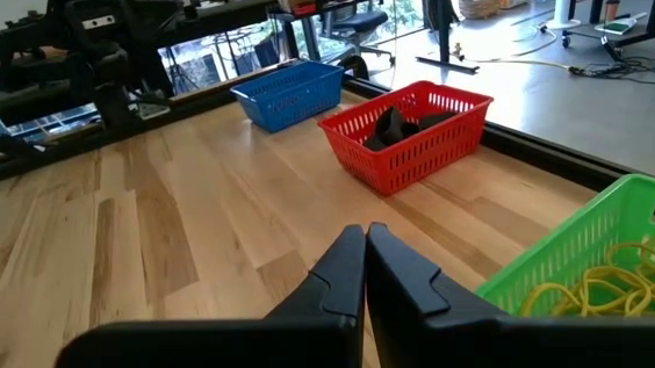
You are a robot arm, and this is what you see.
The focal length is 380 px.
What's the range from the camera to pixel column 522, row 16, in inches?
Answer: 162.9in
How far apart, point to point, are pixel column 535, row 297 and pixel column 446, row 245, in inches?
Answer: 3.7in
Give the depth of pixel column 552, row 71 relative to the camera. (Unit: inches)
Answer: 108.2in
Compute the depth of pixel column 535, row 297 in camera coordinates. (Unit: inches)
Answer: 8.1in
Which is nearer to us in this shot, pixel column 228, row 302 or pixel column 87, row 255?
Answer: Pixel column 228, row 302
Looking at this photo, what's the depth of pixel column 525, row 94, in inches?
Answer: 98.1in
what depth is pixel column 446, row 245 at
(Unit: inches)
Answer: 11.6in
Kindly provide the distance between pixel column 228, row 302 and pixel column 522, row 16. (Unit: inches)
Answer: 192.2in
